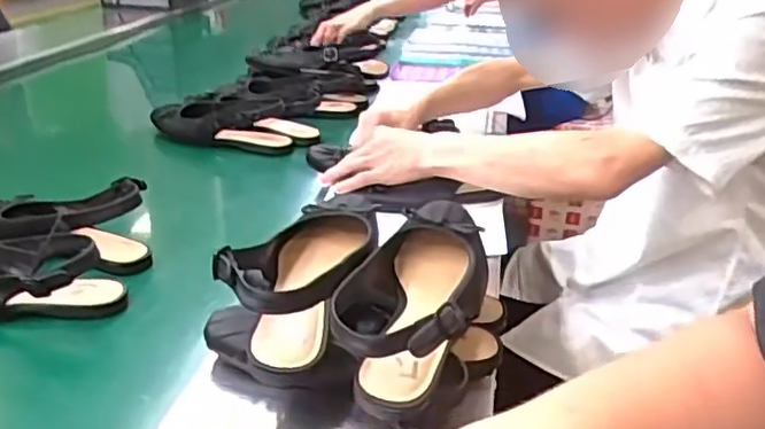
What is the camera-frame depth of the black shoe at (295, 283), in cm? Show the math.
Edge pixels: (215, 279), (376, 205)
True size parallel to the image plane: about 14.9 cm
Size in pixels = sqrt((376 - 215)^2 + (279 - 205)^2) = 177 px
Focal length: about 690 px
Distance from the camera = focal length * true size / size in pixels = 690 * 14.9 / 177 = 58.1 cm
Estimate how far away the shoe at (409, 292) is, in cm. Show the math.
Edge pixels: (467, 212), (357, 398)
True size parallel to the image plane: about 18.2 cm
Size in pixels = sqrt((467 - 357)^2 + (398 - 212)^2) = 216 px
Distance from the camera = focal length * true size / size in pixels = 690 * 18.2 / 216 = 58.1 cm
